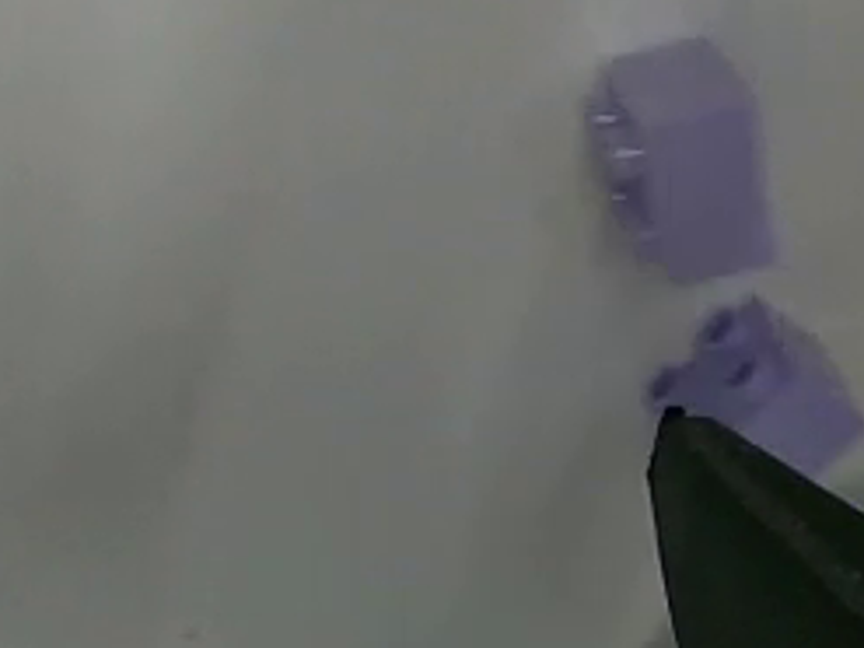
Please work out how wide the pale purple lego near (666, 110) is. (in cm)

2.7

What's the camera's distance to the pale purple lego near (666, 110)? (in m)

0.224

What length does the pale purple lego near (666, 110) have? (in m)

0.042

